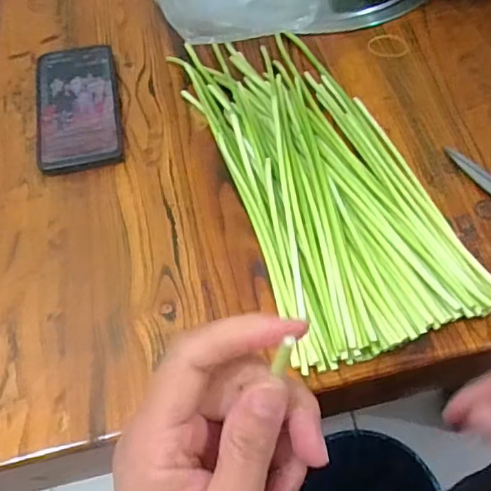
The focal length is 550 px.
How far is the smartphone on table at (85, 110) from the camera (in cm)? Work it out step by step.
Edge pixels: (78, 47), (78, 170)
True size ~ 12.2 cm
Size in the image = 170 - 47 = 123 px
Depth = focal length * true size / size in the image = 550 * 12.2 / 123 = 54.6 cm
